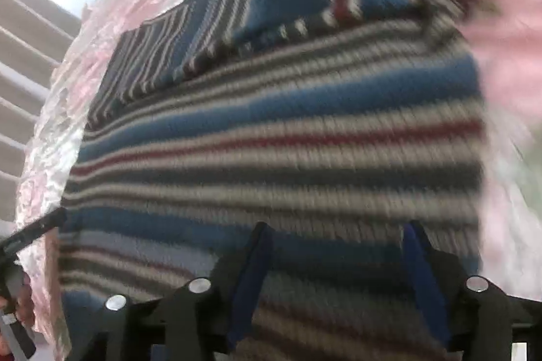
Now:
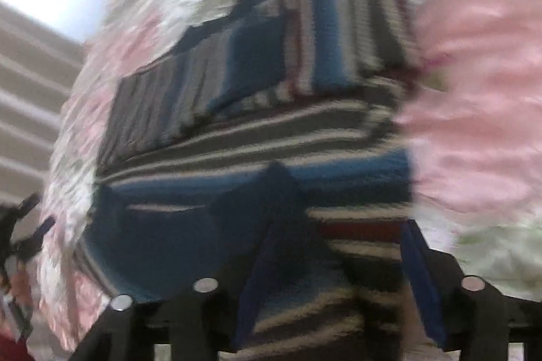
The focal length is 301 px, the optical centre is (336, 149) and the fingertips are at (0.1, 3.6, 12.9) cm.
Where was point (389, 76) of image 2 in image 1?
out of view
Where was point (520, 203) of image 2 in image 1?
out of view
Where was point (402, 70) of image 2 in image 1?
out of view
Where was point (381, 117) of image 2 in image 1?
[444, 27]
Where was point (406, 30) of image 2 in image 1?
out of view
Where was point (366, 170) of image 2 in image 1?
[430, 75]
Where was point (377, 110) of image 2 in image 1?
[439, 22]
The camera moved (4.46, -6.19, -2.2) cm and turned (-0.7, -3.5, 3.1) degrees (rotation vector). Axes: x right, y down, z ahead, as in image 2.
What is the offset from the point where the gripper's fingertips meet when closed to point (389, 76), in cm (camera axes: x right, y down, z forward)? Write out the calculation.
In image 1: out of view, so can't triangulate
Depth ≈ 19.1 cm
Right of the camera ≈ 3.5 cm
Down from the camera ≈ -4.8 cm
From the fingertips = (right, down, depth) − fingertips = (3.5, -4.8, 19.1) − (0.1, 3.6, 12.9) = (3.4, -8.4, 6.2) cm
Between the fingers? no
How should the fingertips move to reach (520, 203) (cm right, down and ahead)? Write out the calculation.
In image 1: out of view, so can't triangulate
Depth ≈ 13.5 cm
Right of the camera ≈ 9.7 cm
Down from the camera ≈ 2.8 cm
From the fingertips = (right, down, depth) − fingertips = (9.7, 2.8, 13.5) − (0.1, 3.6, 12.9) = (9.6, -0.8, 0.6) cm
Between the fingers? no
